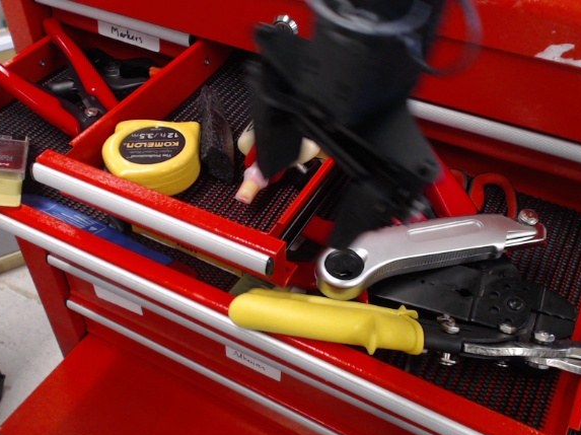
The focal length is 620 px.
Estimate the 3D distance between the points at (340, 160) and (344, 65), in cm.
4.9
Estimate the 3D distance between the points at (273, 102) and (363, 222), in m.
0.064
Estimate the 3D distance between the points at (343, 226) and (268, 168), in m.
0.057
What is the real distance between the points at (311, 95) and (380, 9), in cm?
5.2
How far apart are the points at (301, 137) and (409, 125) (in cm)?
7.3
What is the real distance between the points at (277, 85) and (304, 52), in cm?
1.8
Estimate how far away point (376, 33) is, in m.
0.193
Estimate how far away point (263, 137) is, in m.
0.275
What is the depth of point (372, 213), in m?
0.242
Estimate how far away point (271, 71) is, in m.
0.260
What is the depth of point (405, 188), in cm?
24.2
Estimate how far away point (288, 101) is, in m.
0.262
